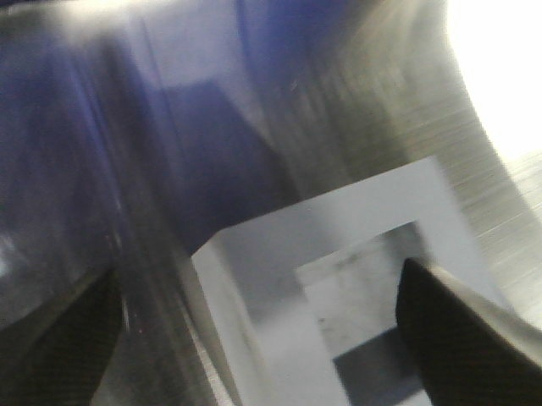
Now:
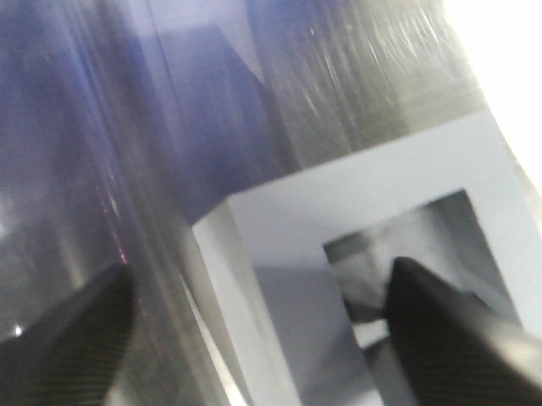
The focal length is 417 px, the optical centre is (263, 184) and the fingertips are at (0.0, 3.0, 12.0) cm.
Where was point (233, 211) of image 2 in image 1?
[225, 241]
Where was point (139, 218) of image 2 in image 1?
[142, 250]
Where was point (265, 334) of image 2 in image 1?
[248, 345]
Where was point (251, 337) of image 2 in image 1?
[238, 351]
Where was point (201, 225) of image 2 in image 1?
[199, 254]
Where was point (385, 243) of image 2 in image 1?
[350, 268]
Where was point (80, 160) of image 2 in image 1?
[89, 201]
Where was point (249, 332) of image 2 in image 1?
[237, 347]
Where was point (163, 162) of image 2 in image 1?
[165, 201]
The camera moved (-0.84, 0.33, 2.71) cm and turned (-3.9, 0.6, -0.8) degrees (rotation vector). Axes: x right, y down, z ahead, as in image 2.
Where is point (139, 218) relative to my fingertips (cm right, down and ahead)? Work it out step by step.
Match in image 1: (142, 250)
Lens distortion: small
With the camera's turn undone = (142, 250) rotated by (3.9, -0.6, 0.8) degrees = (138, 220)
Shift in y = 220 − 218 = 2 px, too small to triangulate
Estimated depth ≈ 18.2 cm
Right of the camera = (x − centre x) × depth / focal length = (139 − 263) × 18.2 / 417 = -5.4 cm
Down from the camera = (y − centre y) × depth / focal length = (218 − 184) × 18.2 / 417 = 1.5 cm
From the fingertips = (right, down, depth) − fingertips = (-5.4, 1.5, 18.2) − (0.0, 3.0, 12.0) = (-5.4, -1.5, 6.2) cm
Would closing now pinch that exact spot? no
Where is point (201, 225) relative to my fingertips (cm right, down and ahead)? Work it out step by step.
Match in image 1: (199, 254)
Lens distortion: small
With the camera's turn undone = (199, 254) rotated by (3.9, -0.6, 0.8) degrees = (194, 224)
Shift in x = 194 − 201 = -7 px, too small to triangulate
Estimated depth ≈ 15.8 cm
Right of the camera = (x − centre x) × depth / focal length = (201 − 263) × 15.8 / 417 = -2.3 cm
Down from the camera = (y − centre y) × depth / focal length = (225 − 184) × 15.8 / 417 = 1.6 cm
From the fingertips = (right, down, depth) − fingertips = (-2.3, 1.6, 15.8) − (0.0, 3.0, 12.0) = (-2.3, -1.4, 3.8) cm
Would closing now pinch that exact spot? no
